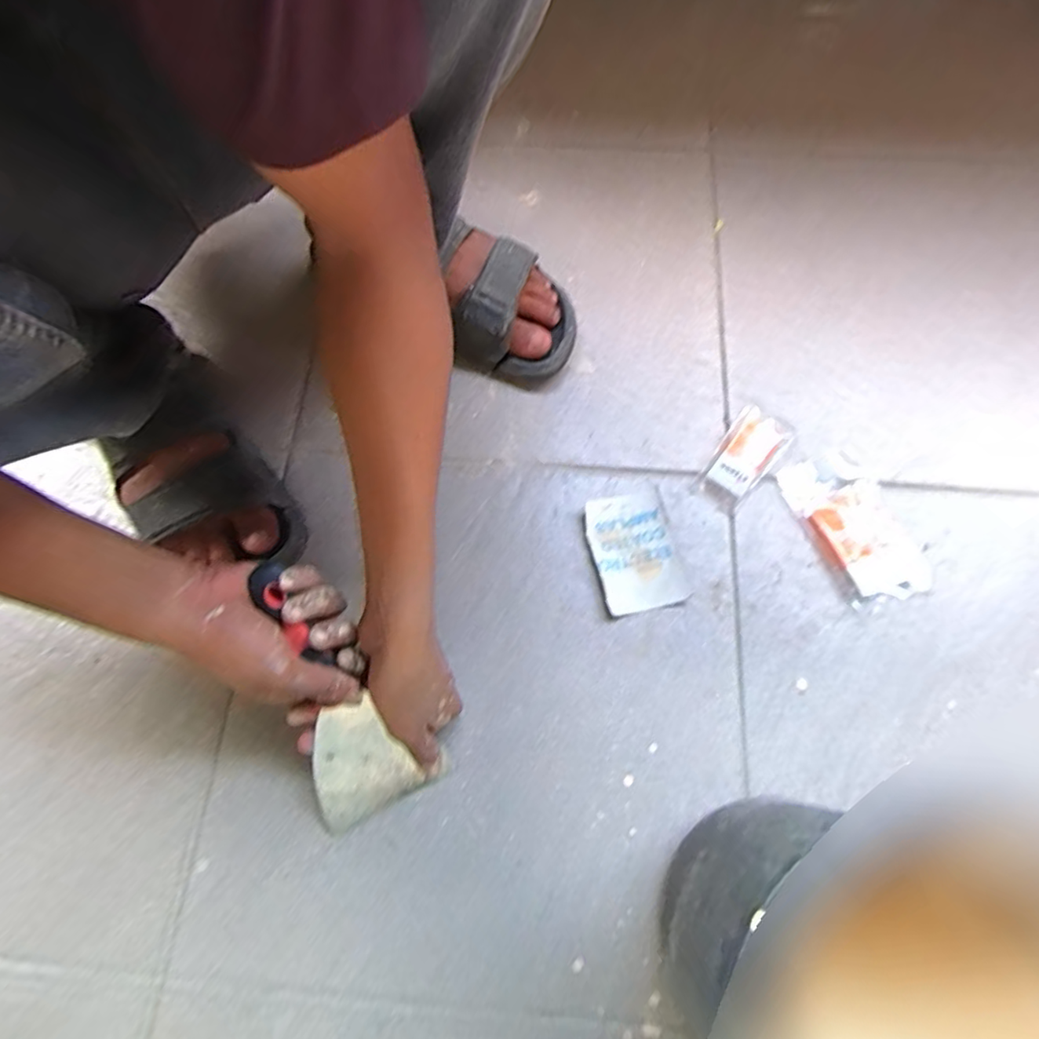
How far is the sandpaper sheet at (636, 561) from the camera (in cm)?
47.1
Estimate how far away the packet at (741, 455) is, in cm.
49.1
